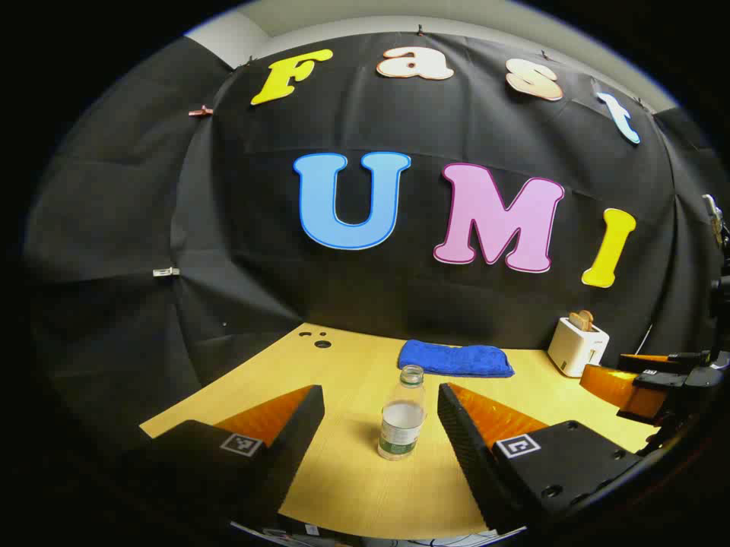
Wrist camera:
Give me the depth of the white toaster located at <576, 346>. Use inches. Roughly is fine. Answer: approximately 18 inches
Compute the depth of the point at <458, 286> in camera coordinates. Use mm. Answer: approximately 633 millimetres
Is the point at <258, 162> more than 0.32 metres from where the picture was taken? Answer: yes
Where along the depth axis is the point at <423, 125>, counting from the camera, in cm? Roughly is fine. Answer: approximately 54 centimetres
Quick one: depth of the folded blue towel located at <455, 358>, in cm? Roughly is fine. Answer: approximately 61 centimetres
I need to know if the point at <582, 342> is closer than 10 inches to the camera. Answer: no
